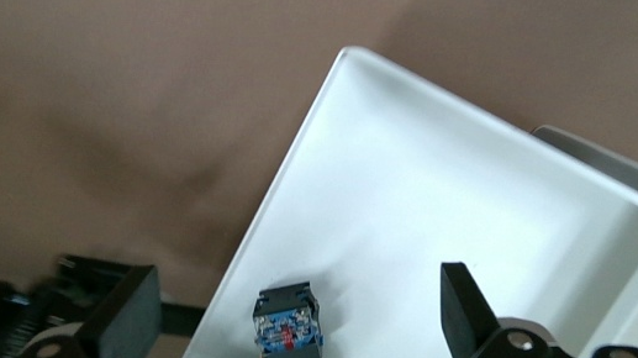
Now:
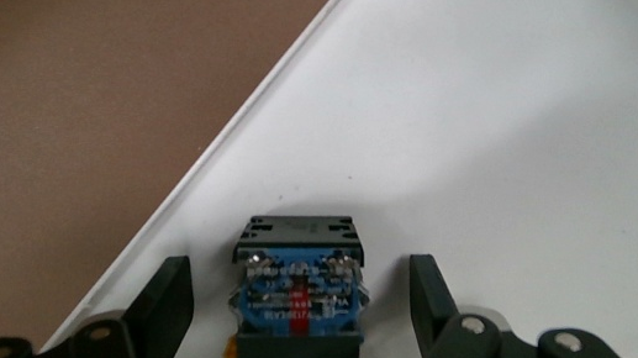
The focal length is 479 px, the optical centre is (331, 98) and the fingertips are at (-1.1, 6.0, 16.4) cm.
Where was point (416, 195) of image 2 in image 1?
[339, 267]
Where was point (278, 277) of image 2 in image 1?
[274, 327]
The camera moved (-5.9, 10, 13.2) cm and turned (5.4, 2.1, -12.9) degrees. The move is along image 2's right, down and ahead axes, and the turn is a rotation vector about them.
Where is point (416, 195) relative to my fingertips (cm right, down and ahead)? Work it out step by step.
In image 1: (339, 267)
Lens distortion: small
With the camera's turn undone = (339, 267) rotated by (-5.4, -2.1, 12.9) degrees = (277, 315)
Shift in x = 277 − 416 = -139 px
Pixels from centre = 277 − 331 = -54 px
Depth = (focal length × move right − pixels from centre × move ahead) ÷ shift = (479 × (-5.9) − (-54) × 13.2) ÷ (-139) = (-2826.1 − (-712.8)) ÷ (-139) = -2113.3 ÷ (-139) = 15.2 cm
Right of the camera = (x − centre x) × depth ÷ focal length = (416 − 331) × 15.2 ÷ 479 = 2.7 cm
Down from the camera = (y − centre y) × depth ÷ focal length = (195 − 98) × 15.2 ÷ 479 = 3.1 cm
From the fingertips = (right, down, depth) − fingertips = (2.7, 3.1, 15.2) − (-1.1, 6.0, 16.4) = (3.8, -2.9, -1.2) cm
Would closing now pinch that exact spot? no
